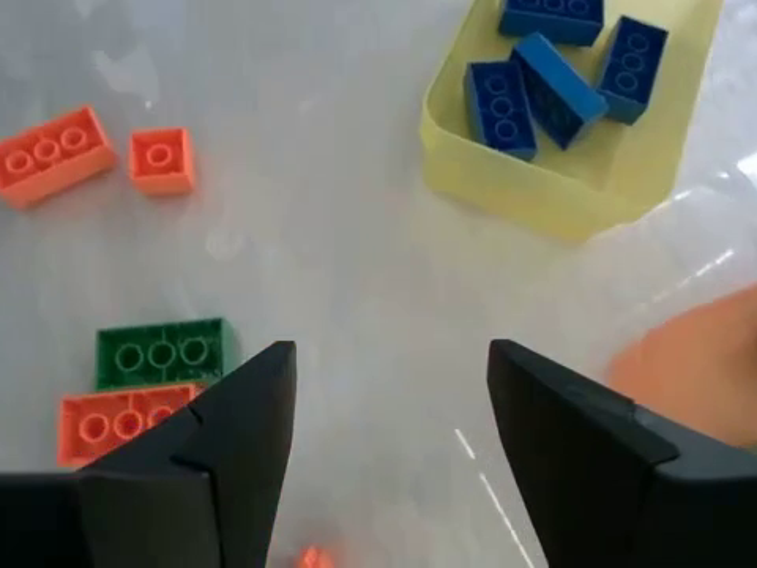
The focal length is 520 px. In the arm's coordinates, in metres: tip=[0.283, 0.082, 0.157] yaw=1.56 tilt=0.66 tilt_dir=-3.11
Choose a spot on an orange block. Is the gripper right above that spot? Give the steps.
Orange block: pixel (60, 152)
Spot straight below the gripper: (386, 409)
Offset right in the picture ≈ -0.183 m
Offset up in the picture ≈ 0.138 m
Picture right, in the arm's axes = (cos(yaw), sin(yaw)) = (cos(1.56), sin(1.56)) = (0.011, 1.000)
Picture up, in the arm's axes = (-sin(yaw), cos(yaw)) = (-1.000, 0.011)
Move = offset right × picture right + offset up × picture up = -0.183 × (0.011, 1.000) + 0.138 × (-1.000, 0.011) = (-0.140, -0.181) m
New position = tip + move = (0.283, 0.082) + (-0.140, -0.181) = (0.143, -0.099) m
Length of the move = √((-0.140)² + (-0.181)²) = 0.229 m
Lined up (within 0.02 m)? 0.229 ≥ 0.02, so no
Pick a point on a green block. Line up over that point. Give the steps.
Green block: pixel (150, 355)
Spot straight below the gripper: (386, 409)
Offset right in the picture ≈ -0.117 m
Offset up in the picture ≈ 0.024 m
Picture right, in the arm's axes = (cos(yaw), sin(yaw)) = (cos(1.56), sin(1.56)) = (0.011, 1.000)
Picture up, in the arm's axes = (-sin(yaw), cos(yaw)) = (-1.000, 0.011)
Move = offset right × picture right + offset up × picture up = -0.117 × (0.011, 1.000) + 0.024 × (-1.000, 0.011) = (-0.025, -0.117) m
New position = tip + move = (0.283, 0.082) + (-0.025, -0.117) = (0.258, -0.035) m
Length of the move = √((-0.025)² + (-0.117)²) = 0.120 m
Lined up already (within 0.02 m)? 0.120 ≥ 0.02, so no
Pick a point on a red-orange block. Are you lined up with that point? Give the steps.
Red-orange block: pixel (104, 417)
Spot straight below the gripper: (386, 409)
Offset right in the picture ≈ -0.136 m
Offset up in the picture ≈ -0.006 m
Picture right, in the arm's axes = (cos(yaw), sin(yaw)) = (cos(1.56), sin(1.56)) = (0.011, 1.000)
Picture up, in the arm's axes = (-sin(yaw), cos(yaw)) = (-1.000, 0.011)
Move = offset right × picture right + offset up × picture up = -0.136 × (0.011, 1.000) + (-0.006) × (-1.000, 0.011) = (0.005, -0.136) m
New position = tip + move = (0.283, 0.082) + (0.005, -0.136) = (0.288, -0.054) m
Length of the move = √(0.005² + (-0.136)²) = 0.136 m
Lined up (within 0.02 m)? 0.136 ≥ 0.02, so no
